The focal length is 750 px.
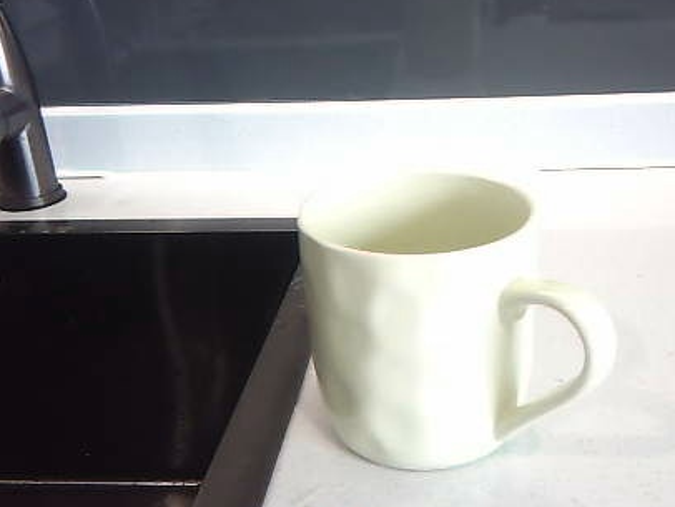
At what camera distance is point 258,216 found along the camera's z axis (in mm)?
537

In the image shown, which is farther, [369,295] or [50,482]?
[50,482]

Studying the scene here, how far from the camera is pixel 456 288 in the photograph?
243 millimetres

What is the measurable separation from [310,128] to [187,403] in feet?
0.747

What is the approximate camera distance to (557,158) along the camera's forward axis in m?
0.579

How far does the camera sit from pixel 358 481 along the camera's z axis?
0.278m

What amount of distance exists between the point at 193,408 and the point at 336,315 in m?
0.322

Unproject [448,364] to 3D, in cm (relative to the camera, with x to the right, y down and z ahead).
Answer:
(3.8, 3.8, 25.6)

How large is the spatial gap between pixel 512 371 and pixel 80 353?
1.216 ft

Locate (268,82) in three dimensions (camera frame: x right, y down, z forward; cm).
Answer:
(-5.5, -13.8, 61.8)

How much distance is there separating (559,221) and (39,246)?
13.68 inches

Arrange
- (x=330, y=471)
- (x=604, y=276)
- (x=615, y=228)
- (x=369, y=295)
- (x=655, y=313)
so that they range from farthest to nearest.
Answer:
(x=615, y=228) → (x=604, y=276) → (x=655, y=313) → (x=330, y=471) → (x=369, y=295)

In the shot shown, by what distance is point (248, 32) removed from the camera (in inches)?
23.82

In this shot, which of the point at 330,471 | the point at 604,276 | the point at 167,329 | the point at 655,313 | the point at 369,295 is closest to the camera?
the point at 369,295

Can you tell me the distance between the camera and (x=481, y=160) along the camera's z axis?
23.20 inches

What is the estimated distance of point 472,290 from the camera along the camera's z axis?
0.803 feet

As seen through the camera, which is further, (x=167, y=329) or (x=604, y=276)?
(x=167, y=329)

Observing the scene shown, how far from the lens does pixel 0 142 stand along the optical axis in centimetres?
54.3

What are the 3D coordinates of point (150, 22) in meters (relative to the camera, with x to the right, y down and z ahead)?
(-0.146, -0.182, 0.613)

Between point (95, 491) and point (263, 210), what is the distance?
0.245 m

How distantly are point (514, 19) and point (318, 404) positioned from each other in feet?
1.231

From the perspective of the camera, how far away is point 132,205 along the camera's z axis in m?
0.578

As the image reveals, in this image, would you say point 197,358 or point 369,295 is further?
point 197,358
